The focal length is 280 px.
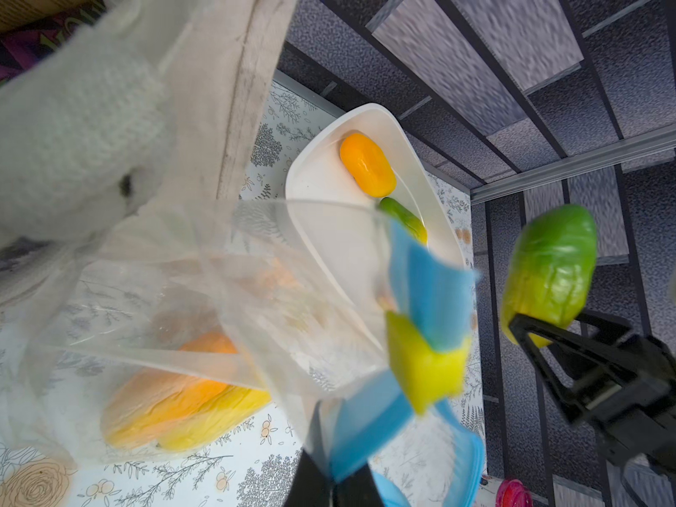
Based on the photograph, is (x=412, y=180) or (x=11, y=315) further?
(x=412, y=180)

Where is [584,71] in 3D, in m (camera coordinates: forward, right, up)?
(0.462, 0.388, 0.270)

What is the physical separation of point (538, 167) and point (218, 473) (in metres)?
0.860

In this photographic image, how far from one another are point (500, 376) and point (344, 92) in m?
0.717

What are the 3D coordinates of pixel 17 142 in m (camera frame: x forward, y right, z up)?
(0.050, -0.058, 0.019)

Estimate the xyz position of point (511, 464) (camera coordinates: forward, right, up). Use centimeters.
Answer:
(68.4, 40.5, -46.1)

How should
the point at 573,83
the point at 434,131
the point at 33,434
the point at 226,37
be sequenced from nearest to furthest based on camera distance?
the point at 226,37 < the point at 33,434 < the point at 573,83 < the point at 434,131

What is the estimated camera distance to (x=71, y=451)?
0.761ft

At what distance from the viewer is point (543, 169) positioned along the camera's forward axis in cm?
71.4

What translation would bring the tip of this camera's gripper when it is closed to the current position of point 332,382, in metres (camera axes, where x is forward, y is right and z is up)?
(0.027, 0.001, -0.001)

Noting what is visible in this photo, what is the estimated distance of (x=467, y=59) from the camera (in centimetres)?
44.2

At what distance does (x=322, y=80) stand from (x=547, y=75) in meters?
0.362

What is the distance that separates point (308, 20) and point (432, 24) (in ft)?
0.550

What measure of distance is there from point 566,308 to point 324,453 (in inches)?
9.80

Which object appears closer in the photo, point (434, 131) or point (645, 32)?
point (645, 32)

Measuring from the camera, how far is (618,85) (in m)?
0.486

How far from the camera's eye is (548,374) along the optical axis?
24.5 centimetres

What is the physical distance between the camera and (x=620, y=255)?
605 millimetres

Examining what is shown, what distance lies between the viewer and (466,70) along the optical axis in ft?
1.507

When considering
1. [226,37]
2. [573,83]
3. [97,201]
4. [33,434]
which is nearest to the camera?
[97,201]

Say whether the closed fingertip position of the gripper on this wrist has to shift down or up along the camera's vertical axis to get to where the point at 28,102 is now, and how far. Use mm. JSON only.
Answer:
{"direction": "up", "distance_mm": 77}

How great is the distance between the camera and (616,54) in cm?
43.3

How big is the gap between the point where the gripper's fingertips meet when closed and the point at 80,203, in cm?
8.7

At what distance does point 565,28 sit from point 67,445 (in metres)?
0.710

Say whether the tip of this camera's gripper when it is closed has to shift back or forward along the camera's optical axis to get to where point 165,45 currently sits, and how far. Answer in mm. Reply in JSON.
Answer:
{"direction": "back", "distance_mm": 36}

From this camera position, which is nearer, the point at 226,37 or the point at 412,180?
the point at 226,37

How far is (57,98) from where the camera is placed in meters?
0.052
